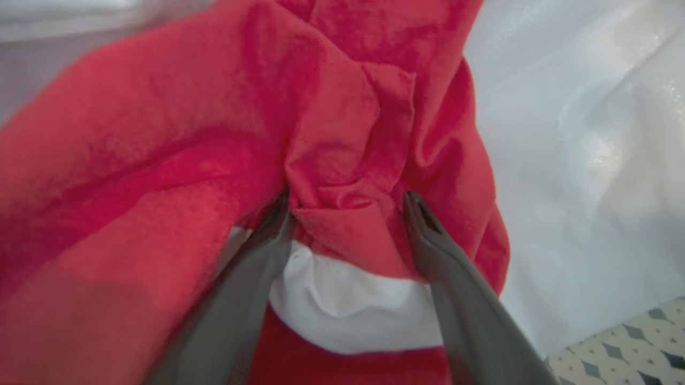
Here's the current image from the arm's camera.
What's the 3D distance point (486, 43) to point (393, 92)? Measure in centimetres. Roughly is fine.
6
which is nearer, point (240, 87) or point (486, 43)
point (240, 87)
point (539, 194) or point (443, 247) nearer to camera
point (443, 247)
